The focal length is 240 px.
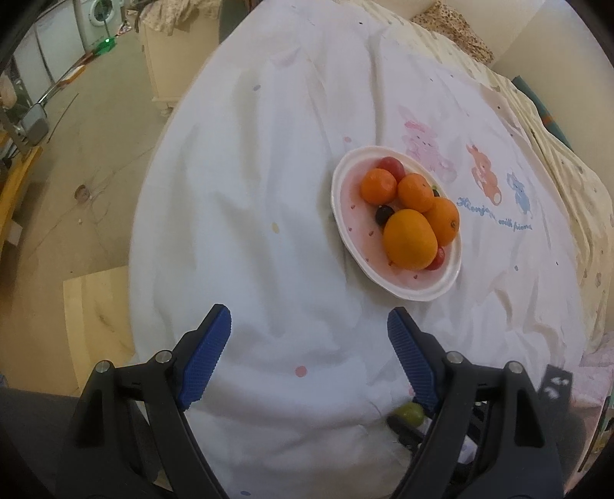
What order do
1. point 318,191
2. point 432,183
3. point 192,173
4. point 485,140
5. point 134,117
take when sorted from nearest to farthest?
point 192,173 → point 318,191 → point 432,183 → point 485,140 → point 134,117

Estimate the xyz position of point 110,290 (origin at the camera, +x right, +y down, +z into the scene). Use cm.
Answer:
(-48.6, 10.9, 42.1)

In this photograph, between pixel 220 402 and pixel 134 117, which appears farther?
pixel 134 117

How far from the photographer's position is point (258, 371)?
0.168m

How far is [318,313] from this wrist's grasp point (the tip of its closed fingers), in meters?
0.076

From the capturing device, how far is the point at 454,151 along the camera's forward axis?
35.9 centimetres

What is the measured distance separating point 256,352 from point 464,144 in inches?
20.21

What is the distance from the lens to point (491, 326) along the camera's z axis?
253mm

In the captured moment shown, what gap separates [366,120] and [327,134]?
0.084 metres

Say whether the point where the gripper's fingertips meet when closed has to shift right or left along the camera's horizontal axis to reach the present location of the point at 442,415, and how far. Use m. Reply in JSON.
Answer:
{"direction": "right", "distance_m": 0.037}

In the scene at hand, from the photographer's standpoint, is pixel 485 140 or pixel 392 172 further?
pixel 485 140

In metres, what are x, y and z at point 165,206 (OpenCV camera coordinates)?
(-0.144, -0.041, 0.205)

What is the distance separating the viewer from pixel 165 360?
6.6 cm

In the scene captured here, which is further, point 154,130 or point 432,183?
point 154,130

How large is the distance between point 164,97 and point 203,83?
699 millimetres

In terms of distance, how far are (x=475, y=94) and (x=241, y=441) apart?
3.294 ft

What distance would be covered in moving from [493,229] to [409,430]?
1.142 ft

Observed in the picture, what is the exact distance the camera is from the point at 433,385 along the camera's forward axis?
6.0 cm

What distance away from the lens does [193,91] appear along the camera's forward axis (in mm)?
236

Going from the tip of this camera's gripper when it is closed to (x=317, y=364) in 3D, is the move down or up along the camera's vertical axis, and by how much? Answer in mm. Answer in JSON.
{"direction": "down", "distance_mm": 67}

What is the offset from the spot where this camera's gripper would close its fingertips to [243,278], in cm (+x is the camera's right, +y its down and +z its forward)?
(-5.2, -0.9, 5.5)

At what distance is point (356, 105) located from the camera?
0.315 m

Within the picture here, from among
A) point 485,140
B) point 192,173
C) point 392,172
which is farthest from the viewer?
point 485,140

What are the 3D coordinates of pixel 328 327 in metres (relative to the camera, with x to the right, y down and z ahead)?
(0.018, 0.072, 0.200)

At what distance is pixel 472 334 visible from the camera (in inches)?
9.51

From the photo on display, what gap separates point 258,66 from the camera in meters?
0.247

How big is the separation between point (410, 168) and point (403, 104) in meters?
0.178
